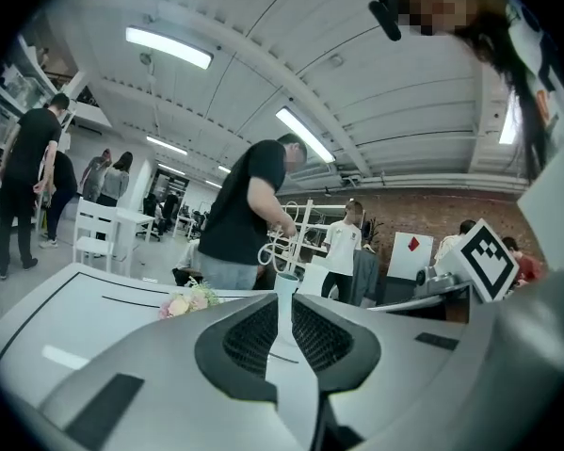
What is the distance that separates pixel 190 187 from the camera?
4.407 meters

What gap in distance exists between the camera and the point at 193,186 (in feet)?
14.609

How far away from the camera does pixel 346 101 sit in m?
1.378

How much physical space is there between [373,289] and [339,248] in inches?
37.66

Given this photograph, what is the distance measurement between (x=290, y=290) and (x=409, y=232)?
103.80 inches

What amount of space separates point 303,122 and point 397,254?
2.181m

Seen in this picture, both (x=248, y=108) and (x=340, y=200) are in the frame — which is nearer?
(x=248, y=108)

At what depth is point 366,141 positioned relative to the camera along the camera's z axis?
197.2cm

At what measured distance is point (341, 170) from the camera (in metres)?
2.927

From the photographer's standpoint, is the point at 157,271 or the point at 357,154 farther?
the point at 357,154

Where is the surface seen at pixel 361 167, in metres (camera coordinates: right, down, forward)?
(1.509, -1.109, 2.388)

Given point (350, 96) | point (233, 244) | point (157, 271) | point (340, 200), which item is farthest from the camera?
point (340, 200)

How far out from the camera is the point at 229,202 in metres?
0.543

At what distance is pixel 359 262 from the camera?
207.8 centimetres

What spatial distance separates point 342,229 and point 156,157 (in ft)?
20.793

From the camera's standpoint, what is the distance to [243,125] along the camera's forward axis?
2.403 meters

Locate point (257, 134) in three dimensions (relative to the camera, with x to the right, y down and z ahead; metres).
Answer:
(-0.505, -1.882, 2.597)

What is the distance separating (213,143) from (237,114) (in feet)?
5.116

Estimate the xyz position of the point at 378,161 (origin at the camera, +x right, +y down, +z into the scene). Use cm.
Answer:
(188.0, -124.6, 232.5)

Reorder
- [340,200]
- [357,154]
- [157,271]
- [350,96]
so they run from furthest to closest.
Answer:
[340,200], [357,154], [157,271], [350,96]

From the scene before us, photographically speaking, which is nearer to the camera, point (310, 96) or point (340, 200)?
point (310, 96)

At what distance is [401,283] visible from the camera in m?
0.704

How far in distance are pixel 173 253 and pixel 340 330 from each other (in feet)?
11.345
